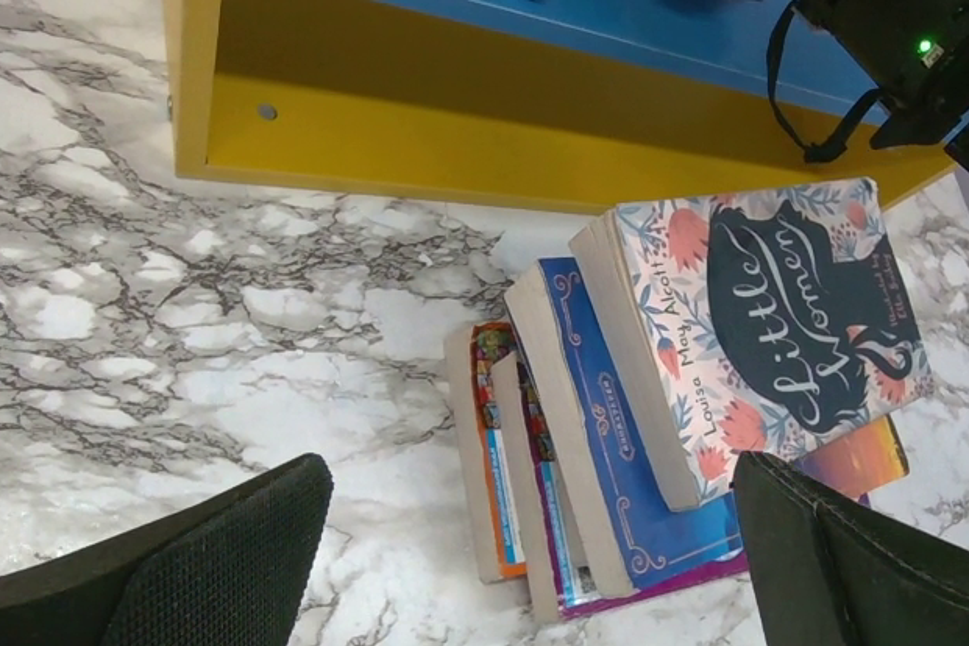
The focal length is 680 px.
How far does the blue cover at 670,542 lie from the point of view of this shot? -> 287mm
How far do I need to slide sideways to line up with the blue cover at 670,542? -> 53mm right
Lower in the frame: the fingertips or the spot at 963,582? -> the spot at 963,582
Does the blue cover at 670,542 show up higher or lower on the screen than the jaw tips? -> lower
